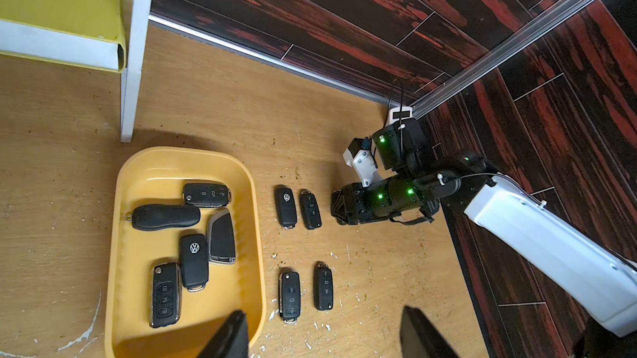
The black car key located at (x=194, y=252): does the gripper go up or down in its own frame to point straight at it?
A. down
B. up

A

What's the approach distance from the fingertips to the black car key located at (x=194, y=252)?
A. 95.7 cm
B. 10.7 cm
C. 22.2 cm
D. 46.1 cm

C

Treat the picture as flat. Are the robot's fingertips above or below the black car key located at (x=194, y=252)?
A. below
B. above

A

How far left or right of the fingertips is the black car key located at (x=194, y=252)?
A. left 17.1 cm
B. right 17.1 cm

A

